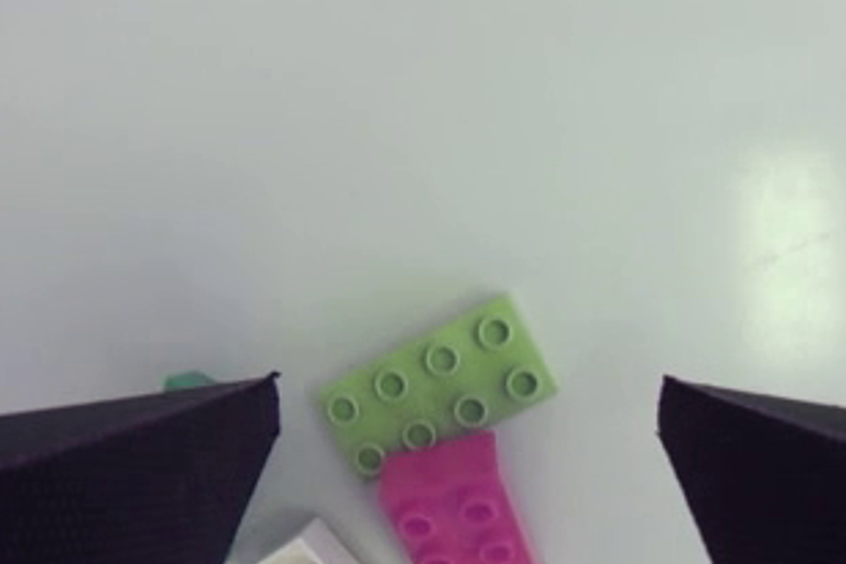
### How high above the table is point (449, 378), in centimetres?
1.6 centimeters

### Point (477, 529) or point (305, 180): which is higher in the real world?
Point (477, 529)

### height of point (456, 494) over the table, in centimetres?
3.4 centimeters

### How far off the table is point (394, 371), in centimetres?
1.9 centimeters

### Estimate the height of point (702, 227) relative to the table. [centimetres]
0.0 centimeters

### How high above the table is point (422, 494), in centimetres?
3.6 centimeters

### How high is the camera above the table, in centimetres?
18.7 centimeters

